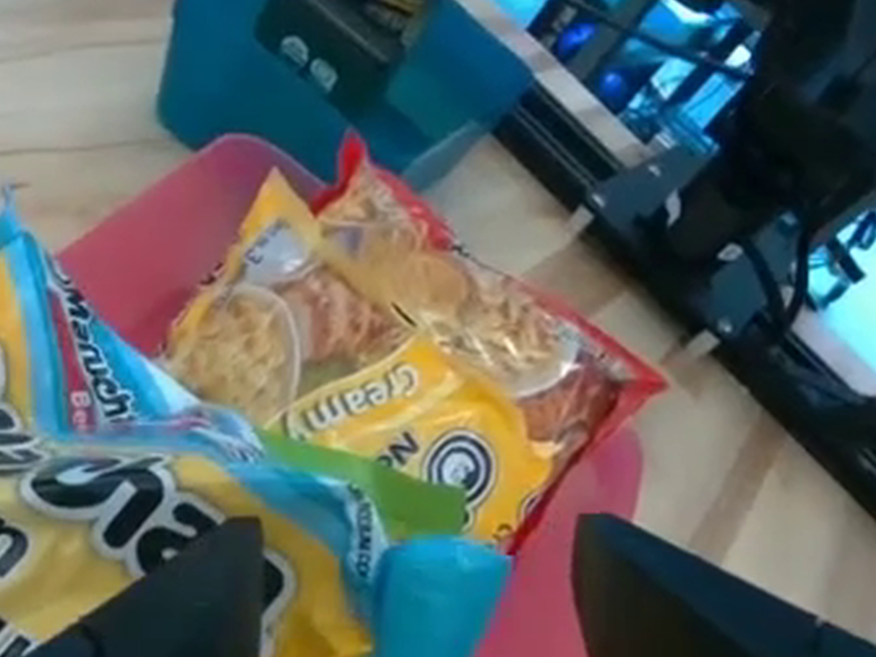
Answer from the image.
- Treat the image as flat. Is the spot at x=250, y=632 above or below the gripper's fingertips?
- Below.
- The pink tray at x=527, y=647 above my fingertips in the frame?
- No.
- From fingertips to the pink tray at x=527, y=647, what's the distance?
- 0.169 m.
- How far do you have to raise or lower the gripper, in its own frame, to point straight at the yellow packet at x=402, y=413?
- Down by 0.027 m.
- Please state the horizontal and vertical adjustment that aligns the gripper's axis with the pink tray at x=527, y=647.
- Right by 0.043 m and down by 0.105 m.
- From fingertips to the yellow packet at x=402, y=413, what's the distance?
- 0.129 m.
